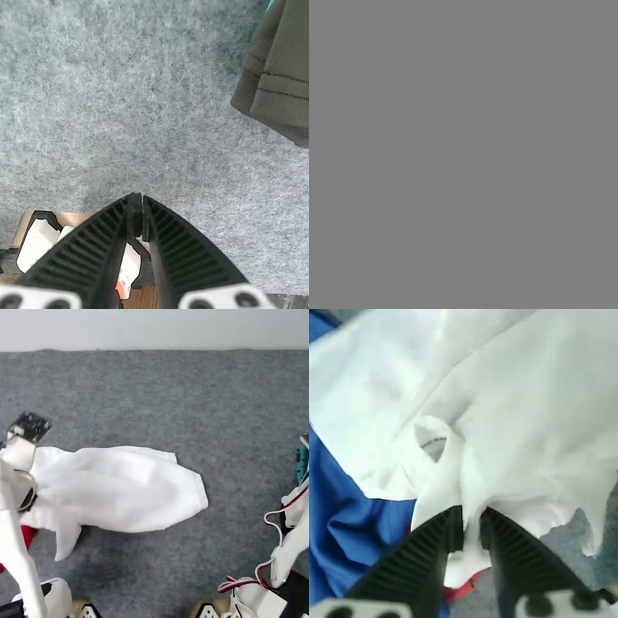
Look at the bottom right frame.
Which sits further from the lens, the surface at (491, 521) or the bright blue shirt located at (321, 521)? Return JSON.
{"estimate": "bright blue shirt located at (321, 521)"}

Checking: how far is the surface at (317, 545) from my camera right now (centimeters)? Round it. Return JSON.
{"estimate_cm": 18}

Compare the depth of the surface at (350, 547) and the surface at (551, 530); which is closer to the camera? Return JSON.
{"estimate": "surface at (350, 547)"}

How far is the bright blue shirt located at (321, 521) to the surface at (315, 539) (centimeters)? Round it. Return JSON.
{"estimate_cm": 1}

